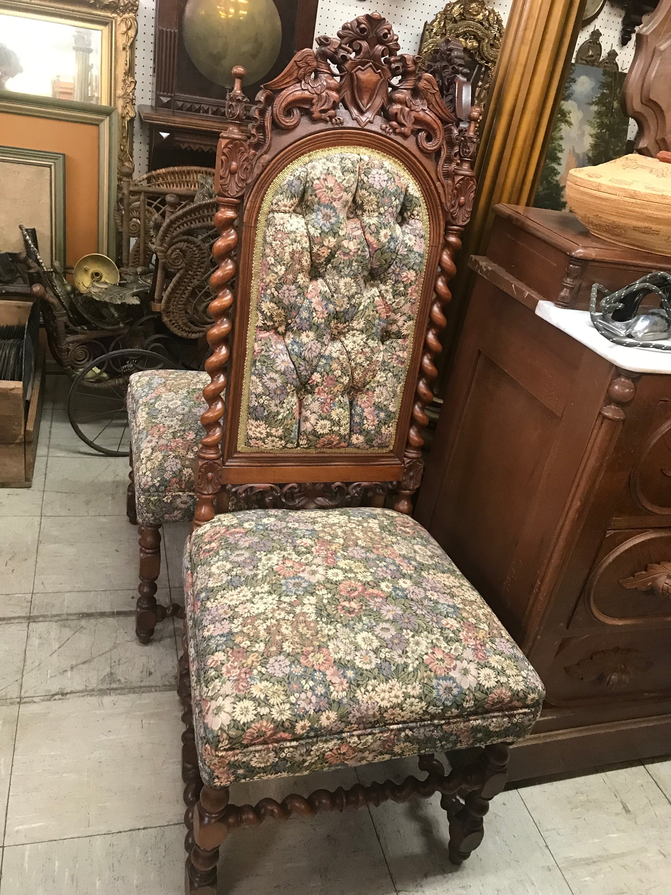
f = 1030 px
(1) In the real world, how wide is the floral upholstered seat cushion seen at column 340, row 644? [m] Digits only.
Solution: 0.50
(2) length the arched chair backrest seen at column 331, row 275 please
[m] Digits only.
Solution: 0.75
(3) Please tell me the depth of the floral upholstered seat cushion seen at column 340, row 644 as seen from the camera. [m] Digits only.
Solution: 1.41
(4) distance from camera to the arched chair backrest seen at column 331, row 275? [m] Digits only.
Solution: 1.55
